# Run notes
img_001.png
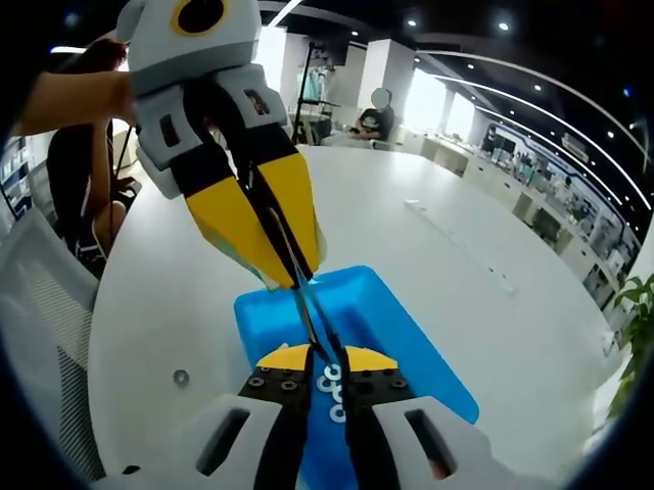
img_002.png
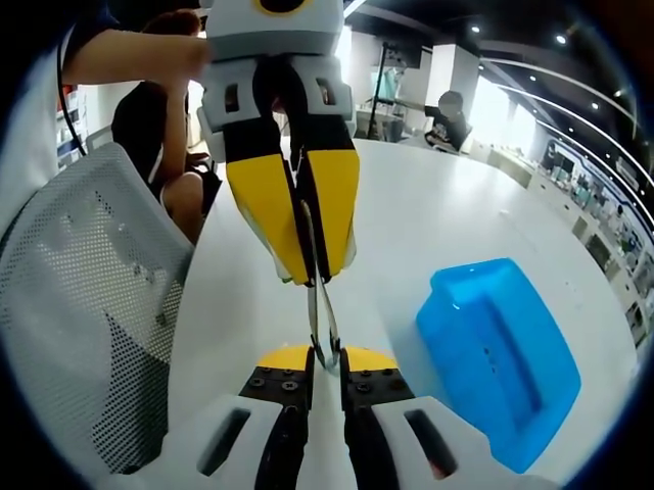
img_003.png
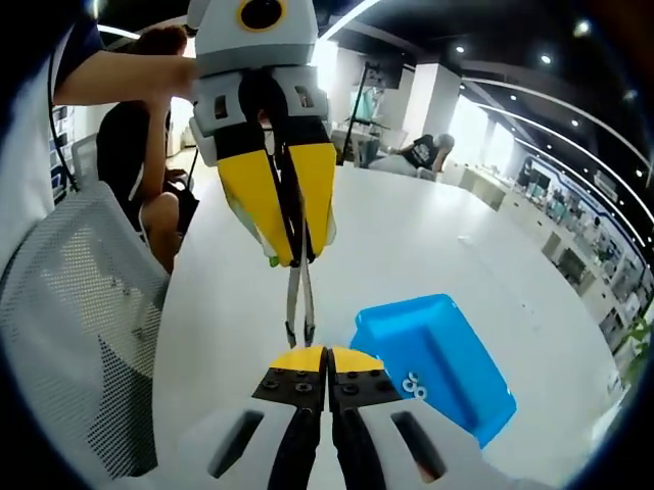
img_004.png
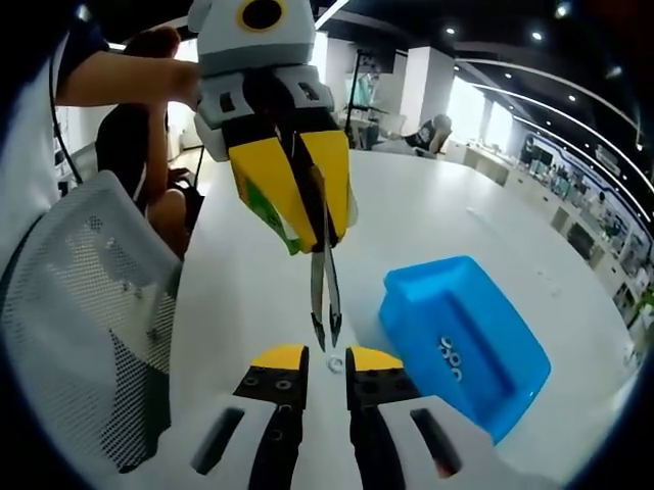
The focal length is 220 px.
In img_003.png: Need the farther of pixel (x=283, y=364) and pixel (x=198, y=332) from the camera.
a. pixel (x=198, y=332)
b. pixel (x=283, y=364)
a.
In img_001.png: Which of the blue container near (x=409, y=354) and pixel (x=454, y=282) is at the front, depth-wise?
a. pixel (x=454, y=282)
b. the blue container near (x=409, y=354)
b.
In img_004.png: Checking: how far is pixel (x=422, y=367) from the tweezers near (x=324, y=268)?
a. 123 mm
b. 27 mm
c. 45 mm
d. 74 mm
a.
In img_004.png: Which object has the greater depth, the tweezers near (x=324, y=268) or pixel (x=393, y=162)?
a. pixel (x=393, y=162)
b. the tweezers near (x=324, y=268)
a.
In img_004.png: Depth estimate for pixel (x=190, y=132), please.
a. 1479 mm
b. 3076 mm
b.
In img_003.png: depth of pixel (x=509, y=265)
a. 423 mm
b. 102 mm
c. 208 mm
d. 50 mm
a.
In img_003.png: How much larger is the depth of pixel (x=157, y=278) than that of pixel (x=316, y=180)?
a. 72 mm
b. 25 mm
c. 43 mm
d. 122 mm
d.
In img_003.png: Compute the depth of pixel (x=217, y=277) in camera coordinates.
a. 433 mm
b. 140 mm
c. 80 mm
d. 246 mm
d.
